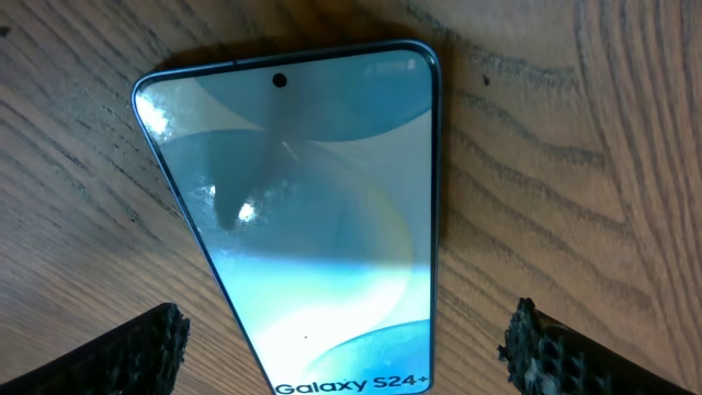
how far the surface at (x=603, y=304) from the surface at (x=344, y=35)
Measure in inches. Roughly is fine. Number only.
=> 6
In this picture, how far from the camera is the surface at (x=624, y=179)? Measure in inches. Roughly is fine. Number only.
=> 5
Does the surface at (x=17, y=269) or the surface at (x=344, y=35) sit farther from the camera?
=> surface at (x=17, y=269)
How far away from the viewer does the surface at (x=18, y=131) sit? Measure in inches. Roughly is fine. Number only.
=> 4
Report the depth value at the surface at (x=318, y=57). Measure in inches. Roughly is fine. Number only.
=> 3
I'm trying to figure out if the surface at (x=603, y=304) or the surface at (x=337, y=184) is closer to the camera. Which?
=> surface at (x=337, y=184)
